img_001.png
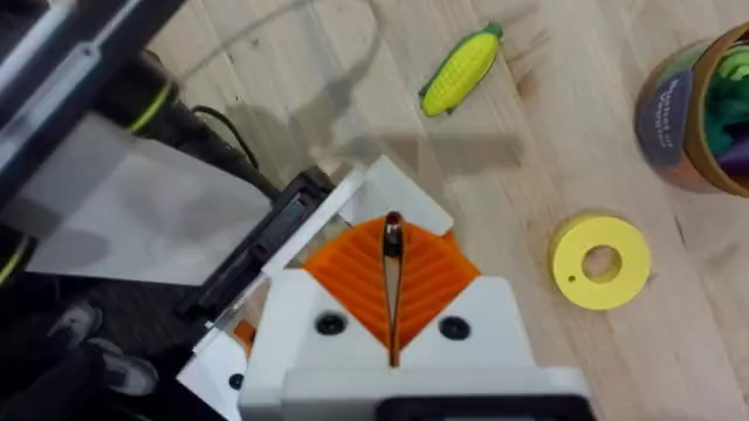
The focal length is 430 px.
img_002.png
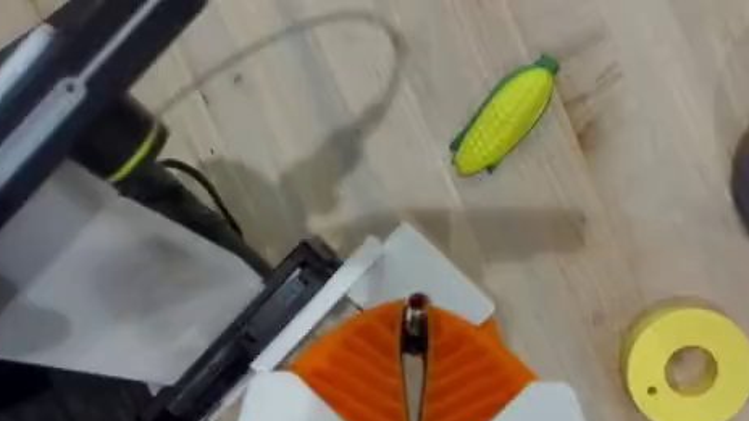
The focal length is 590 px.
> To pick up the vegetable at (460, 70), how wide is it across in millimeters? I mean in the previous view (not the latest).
35
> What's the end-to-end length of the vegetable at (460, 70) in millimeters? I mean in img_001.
95
